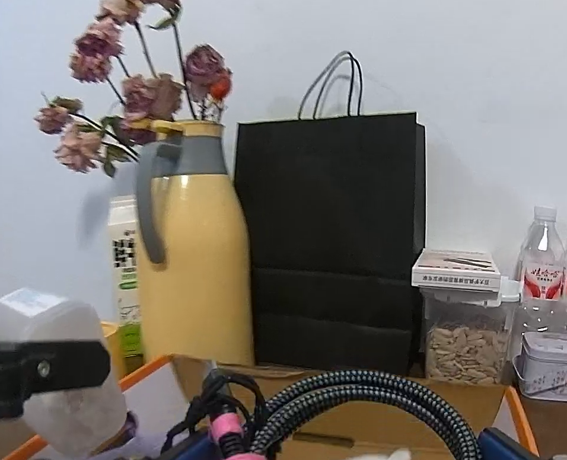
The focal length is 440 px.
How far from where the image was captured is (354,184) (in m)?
0.53

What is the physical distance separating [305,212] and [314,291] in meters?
0.10

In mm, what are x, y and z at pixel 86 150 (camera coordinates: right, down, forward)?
(-277, -124, 576)

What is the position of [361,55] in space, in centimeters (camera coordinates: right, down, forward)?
(10.7, -27.0, 62.8)

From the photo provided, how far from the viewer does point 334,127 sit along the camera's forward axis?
0.54 m

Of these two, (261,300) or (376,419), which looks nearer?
(376,419)

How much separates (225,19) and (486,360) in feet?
2.23

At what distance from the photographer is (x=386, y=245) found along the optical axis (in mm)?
512

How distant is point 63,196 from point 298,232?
0.63 meters

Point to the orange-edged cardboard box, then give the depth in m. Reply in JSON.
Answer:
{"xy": [519, 411], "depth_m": 0.266}

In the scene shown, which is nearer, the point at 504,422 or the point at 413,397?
the point at 413,397

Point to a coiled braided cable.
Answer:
(379, 435)

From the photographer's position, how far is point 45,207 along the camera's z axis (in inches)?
37.30

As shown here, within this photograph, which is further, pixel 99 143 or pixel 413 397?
pixel 99 143

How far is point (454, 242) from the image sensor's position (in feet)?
1.94

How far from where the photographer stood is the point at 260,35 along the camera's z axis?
0.69m

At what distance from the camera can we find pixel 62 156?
561 millimetres

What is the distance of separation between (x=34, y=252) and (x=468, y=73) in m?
1.00

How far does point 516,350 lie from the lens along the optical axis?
496 mm
